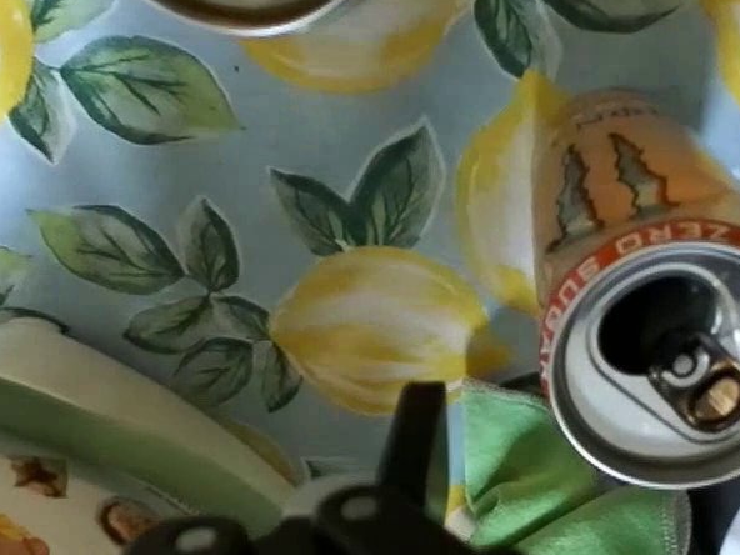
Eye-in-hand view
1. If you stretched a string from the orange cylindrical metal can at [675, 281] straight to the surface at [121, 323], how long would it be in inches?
9.7
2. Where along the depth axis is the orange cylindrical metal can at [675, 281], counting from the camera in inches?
6.7
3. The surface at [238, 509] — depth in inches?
11.4
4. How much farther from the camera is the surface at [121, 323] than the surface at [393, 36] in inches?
2.2
